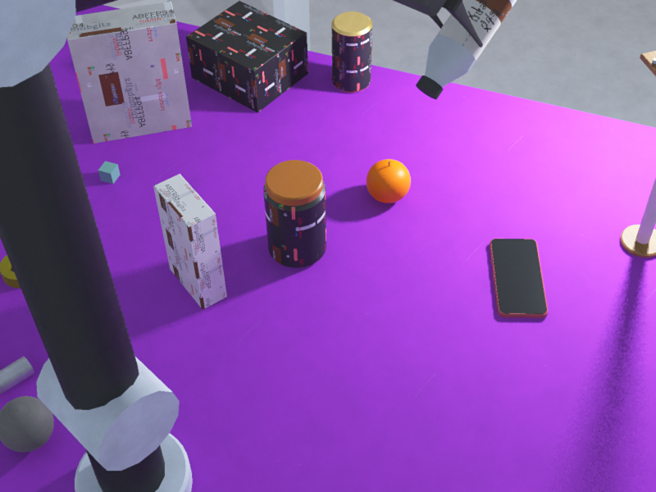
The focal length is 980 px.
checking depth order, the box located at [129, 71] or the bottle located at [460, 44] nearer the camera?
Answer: the bottle
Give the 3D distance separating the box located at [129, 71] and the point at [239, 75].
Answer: roughly 0.19 m
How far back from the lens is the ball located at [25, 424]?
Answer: roughly 1.15 m
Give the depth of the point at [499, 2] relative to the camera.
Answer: roughly 1.12 m
